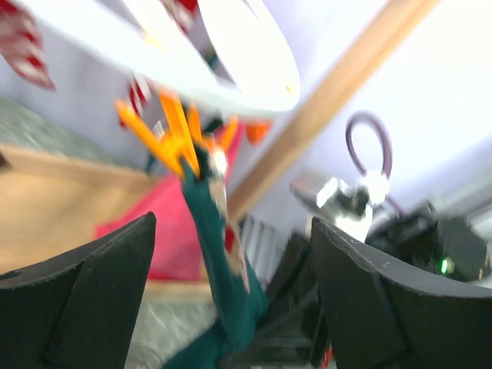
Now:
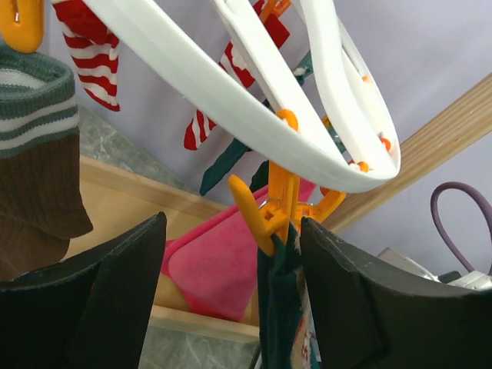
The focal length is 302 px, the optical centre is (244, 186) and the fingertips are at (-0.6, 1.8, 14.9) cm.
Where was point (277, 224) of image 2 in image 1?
[181, 148]
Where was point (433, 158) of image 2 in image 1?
[345, 96]
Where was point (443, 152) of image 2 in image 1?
[350, 90]
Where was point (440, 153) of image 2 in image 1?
[348, 91]
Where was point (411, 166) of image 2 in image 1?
[327, 108]
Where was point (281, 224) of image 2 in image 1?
[185, 147]
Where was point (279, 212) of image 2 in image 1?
[178, 136]
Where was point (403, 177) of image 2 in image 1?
[321, 120]
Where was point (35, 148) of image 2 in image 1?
out of view
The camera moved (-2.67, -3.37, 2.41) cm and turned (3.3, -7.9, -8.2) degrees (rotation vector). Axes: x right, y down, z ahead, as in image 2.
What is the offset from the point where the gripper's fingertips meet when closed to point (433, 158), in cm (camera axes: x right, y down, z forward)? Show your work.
Same point in image 1: (345, 96)
Lens distortion: small, but the point shifts too little to triangulate reliably
Depth by eye ≈ 31.0 cm
Right of the camera ≈ 19.7 cm
Down from the camera ≈ -2.9 cm
From the fingertips = (right, down, depth) - fingertips = (19.7, -2.9, 31.0) - (-0.6, 1.8, 14.9) = (20.3, -4.7, 16.1) cm
Between the fingers? no
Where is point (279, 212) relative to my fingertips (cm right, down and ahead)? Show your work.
Same point in image 1: (178, 136)
Lens distortion: small
Without the rotation = (178, 136) rotated by (-3.3, 7.9, 8.2) degrees = (227, 149)
Parallax in y = 149 - 212 = -63 px
Pixels from centre = 149 - 186 = -37 px
Depth = (focal length · move down - pixels from centre · move ahead) / parallax = (302 · (-3.37) - (-37) · 2.41) / (-63) = (-1017.74 - (-89.17)) / (-63) = -928.57 / (-63) = 14.7 cm
Right of the camera = (x - centre x) · depth / focal length = (279 - 244) · 14.7 / 302 = 1.7 cm
Down from the camera = (y - centre y) · depth / focal length = (212 - 186) · 14.7 / 302 = 1.3 cm
From the fingertips = (right, down, depth) - fingertips = (1.7, 1.3, 14.7) - (-0.6, 1.8, 14.9) = (2.3, -0.5, -0.2) cm
Between the fingers? maybe
